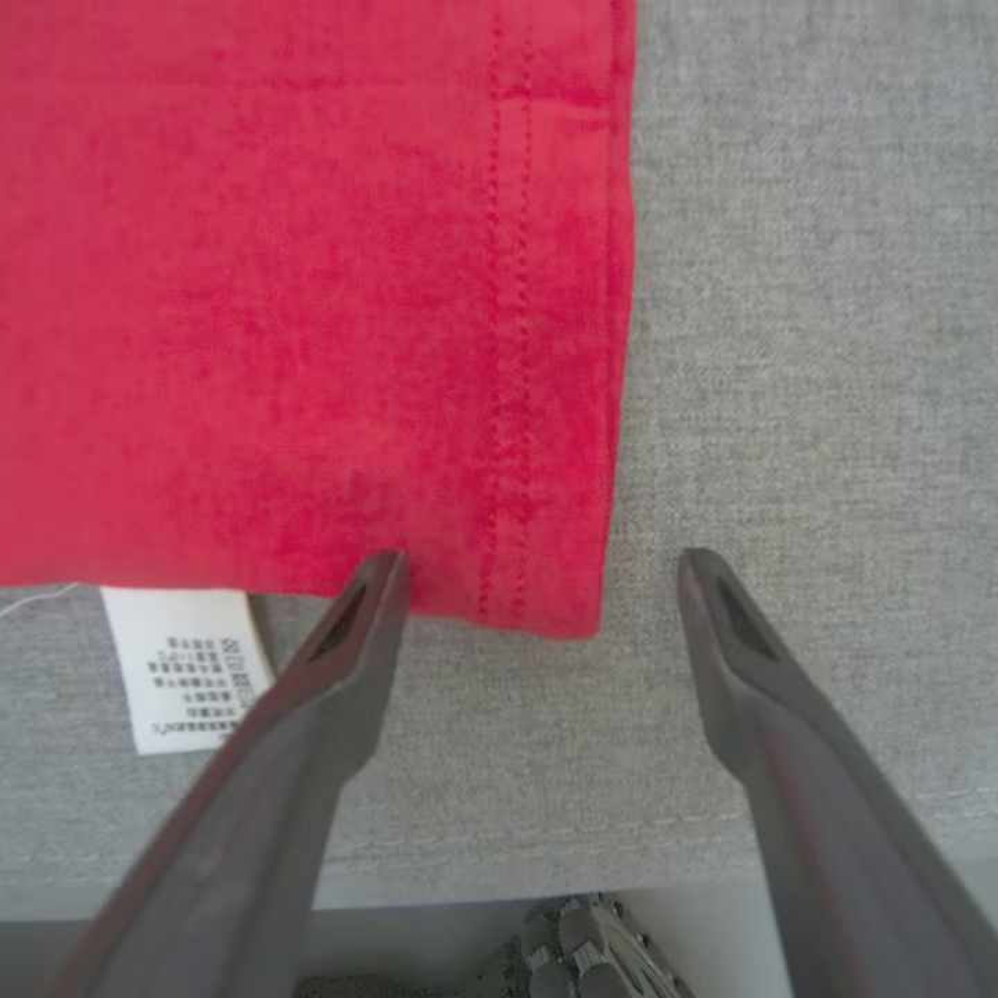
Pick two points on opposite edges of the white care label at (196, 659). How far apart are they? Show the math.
Actual span ≈ 2.4 cm
Edges: (121, 676), (264, 644)
Span in pixels = √((264 − 121)² + (676 − 644)²) = 147 px
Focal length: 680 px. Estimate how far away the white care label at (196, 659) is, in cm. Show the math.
Distance = focal length × actual span / span in pixels = 680 × 2.4 / 147 = 11.1 cm
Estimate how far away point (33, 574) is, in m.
0.103
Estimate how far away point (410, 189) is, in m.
0.101
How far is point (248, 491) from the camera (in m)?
0.103
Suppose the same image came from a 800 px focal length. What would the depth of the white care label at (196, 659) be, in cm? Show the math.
Distance = focal length × actual span / span in pixels = 800 × 2.4 / 147 = 13.1 cm
